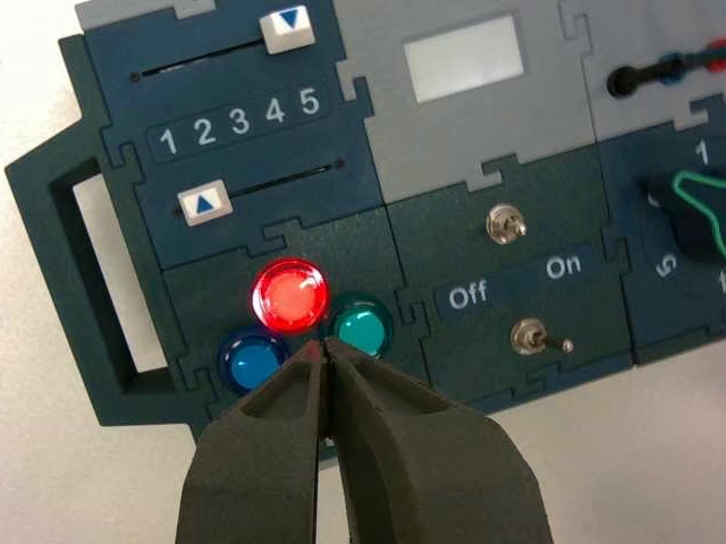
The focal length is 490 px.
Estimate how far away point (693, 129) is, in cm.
22.0
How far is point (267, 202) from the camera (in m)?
0.206
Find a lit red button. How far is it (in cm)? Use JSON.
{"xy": [289, 295], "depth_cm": 20.6}
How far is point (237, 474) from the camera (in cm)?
7.1
